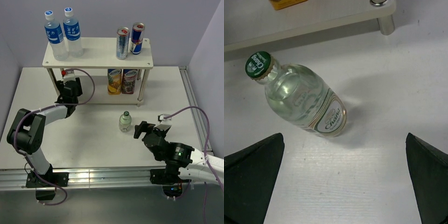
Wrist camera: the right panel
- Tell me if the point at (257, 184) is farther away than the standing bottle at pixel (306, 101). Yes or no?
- No.
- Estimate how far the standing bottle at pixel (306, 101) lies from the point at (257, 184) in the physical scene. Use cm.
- 12.3cm.
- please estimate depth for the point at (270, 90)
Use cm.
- 21.1cm.
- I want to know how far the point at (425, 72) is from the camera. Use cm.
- 30.6cm.
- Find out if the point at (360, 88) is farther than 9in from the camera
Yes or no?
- Yes.
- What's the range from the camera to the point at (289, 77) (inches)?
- 8.4in.
